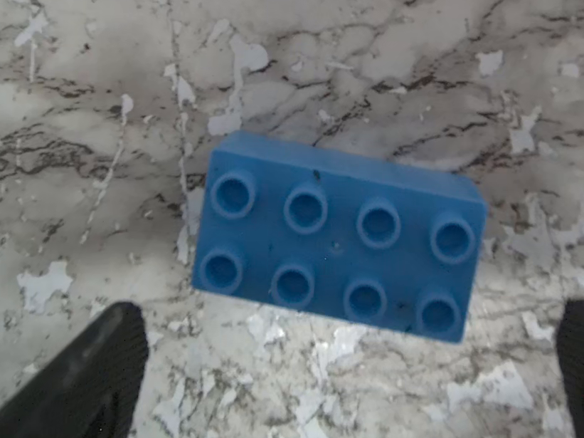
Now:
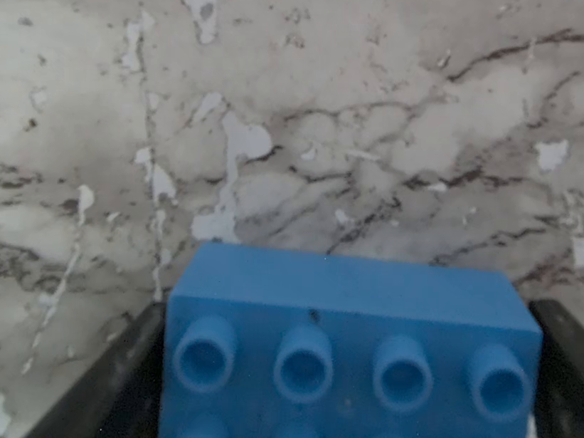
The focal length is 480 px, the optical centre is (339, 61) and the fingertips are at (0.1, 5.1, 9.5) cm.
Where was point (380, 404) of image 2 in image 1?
[361, 241]
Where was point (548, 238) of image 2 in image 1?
[489, 130]
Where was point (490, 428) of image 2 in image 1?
[442, 270]
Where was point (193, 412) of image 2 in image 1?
[221, 236]
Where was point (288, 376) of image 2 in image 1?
[293, 214]
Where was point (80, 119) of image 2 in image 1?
[122, 42]
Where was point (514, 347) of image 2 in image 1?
[464, 212]
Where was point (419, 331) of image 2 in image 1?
[391, 195]
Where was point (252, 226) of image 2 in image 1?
[255, 123]
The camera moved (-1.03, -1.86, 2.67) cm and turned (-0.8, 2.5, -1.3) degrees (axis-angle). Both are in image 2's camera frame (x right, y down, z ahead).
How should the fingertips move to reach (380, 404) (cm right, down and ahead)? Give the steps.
In image 1: (361, 241)
Lens distortion: small
Without the rotation = (361, 241) rotated by (0.8, -2.5, 1.3) degrees = (336, 233)
Disparity in y = 233 - 404 = -171 px
Pixels from centre = 233 - 61 = 172 px
Depth = (focal length * move down - pixels from centre * move ahead) / disparity = (480 * (-1.86) - 172 * 2.67) / (-171) = (-892.8 - 459.24) / (-171) = -1352.04 / (-171) = 7.9 cm
Right of the camera ~ 0.7 cm
Down from the camera ~ 5.3 cm
Offset = (right, down, depth) - fingertips = (0.7, 5.3, 7.9) - (0.1, 5.1, 9.5) = (0.6, 0.2, -1.6) cm
Between the fingers? yes
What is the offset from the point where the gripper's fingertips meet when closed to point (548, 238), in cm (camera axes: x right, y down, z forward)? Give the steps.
In image 1: (489, 130)
Lens distortion: small
Without the rotation = (489, 130) rotated by (0.8, -2.5, 1.3) degrees = (465, 125)
Disparity in y = 125 - 238 = -113 px
Pixels from centre = 125 - 61 = 64 px
Depth = (focal length * move down - pixels from centre * move ahead) / disparity = (480 * (-1.86) - 64 * 2.67) / (-113) = (-892.8 - 170.88) / (-113) = -1063.68 / (-113) = 9.4 cm
Right of the camera ~ 4.1 cm
Down from the camera ~ 3.2 cm
Offset = (right, down, depth) - fingertips = (4.1, 3.2, 9.4) - (0.1, 5.1, 9.5) = (4.0, -1.9, -0.1) cm
Between the fingers? maybe
